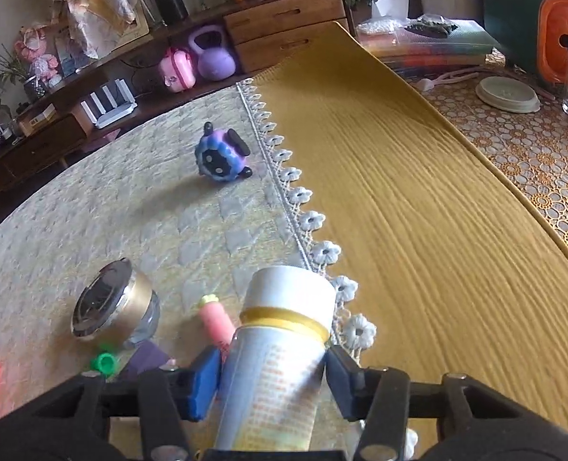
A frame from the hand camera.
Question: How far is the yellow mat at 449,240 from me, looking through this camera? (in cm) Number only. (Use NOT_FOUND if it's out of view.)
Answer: 23.6

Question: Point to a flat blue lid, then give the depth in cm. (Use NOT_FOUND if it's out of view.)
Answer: NOT_FOUND

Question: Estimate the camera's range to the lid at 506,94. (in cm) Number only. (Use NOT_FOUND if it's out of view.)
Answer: 34.6

